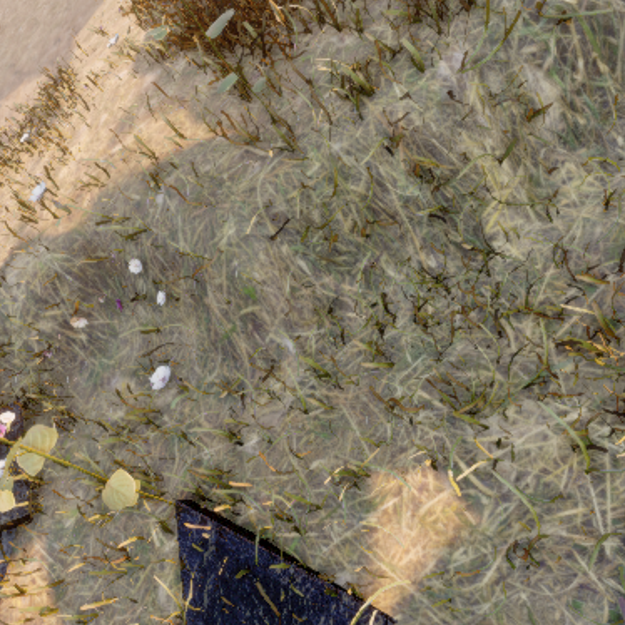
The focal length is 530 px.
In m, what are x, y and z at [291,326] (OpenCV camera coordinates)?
(-0.19, 0.11, 4.26)

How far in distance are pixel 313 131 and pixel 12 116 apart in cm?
914

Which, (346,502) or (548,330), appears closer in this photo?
(548,330)

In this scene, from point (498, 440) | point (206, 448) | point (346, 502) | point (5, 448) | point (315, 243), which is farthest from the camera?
point (5, 448)

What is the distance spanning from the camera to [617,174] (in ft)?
12.4

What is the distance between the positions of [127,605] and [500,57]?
470 cm

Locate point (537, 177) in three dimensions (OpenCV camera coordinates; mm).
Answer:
(1528, -933, 3844)

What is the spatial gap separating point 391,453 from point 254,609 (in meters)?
1.32

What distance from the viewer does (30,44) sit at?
11304mm

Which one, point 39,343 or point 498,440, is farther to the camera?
point 39,343

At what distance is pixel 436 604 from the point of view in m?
2.92

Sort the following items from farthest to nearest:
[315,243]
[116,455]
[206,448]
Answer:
[116,455] → [206,448] → [315,243]

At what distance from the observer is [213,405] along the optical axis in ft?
15.0

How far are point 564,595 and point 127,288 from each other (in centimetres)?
430

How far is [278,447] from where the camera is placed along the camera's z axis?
4.06m

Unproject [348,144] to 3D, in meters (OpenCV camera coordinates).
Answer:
(0.23, -1.17, 3.75)

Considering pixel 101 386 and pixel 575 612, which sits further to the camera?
pixel 101 386

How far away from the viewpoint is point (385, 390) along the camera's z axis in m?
3.86

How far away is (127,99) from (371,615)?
19.2 feet

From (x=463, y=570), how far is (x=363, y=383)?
4.46ft

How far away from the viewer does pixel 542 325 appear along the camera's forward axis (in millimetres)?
3229

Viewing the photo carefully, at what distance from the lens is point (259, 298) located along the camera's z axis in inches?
164

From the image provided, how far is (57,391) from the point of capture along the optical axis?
586 cm
